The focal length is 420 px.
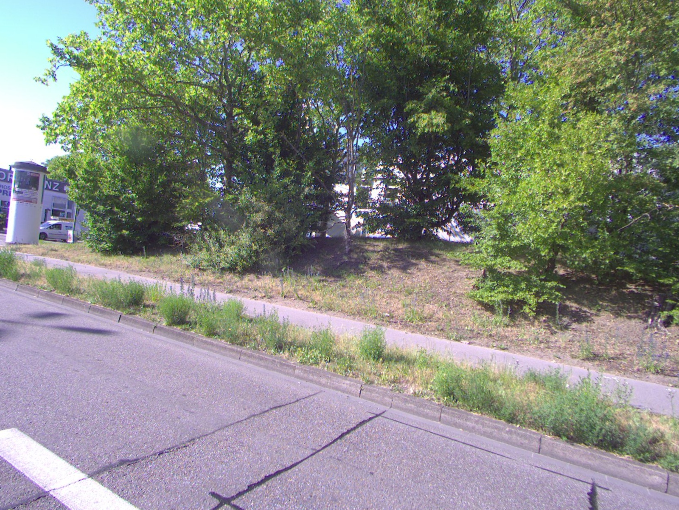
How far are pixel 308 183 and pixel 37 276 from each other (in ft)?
30.6

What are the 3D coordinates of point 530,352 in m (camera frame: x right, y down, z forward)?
(3.74, 1.83, 8.35)

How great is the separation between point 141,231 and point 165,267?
336cm

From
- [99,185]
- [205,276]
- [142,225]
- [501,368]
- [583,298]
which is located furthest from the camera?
[142,225]

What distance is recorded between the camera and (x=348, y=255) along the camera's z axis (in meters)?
14.3

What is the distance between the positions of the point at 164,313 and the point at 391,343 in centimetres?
407

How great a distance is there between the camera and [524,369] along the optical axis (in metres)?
6.88

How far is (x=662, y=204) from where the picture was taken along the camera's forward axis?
9.11m

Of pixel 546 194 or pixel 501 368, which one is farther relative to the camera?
pixel 546 194

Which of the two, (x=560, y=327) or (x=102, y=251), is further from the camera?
(x=102, y=251)

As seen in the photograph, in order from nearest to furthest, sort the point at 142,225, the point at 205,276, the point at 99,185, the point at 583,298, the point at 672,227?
the point at 672,227
the point at 583,298
the point at 205,276
the point at 99,185
the point at 142,225

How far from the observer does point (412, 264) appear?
1325 cm

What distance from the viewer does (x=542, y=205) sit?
32.9 ft

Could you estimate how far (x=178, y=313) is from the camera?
7246 millimetres

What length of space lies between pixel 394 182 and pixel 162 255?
9420 millimetres

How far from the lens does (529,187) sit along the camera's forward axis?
905 centimetres

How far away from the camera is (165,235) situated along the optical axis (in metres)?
16.9

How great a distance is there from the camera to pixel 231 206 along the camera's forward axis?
1432cm

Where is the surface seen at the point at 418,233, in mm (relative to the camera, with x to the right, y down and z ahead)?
(2827, -739, 15336)

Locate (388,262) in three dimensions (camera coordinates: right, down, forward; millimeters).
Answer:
(1580, 216, 13609)

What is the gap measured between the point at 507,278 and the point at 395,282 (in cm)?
298

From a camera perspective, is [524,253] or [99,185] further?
[99,185]

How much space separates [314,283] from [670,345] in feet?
27.3
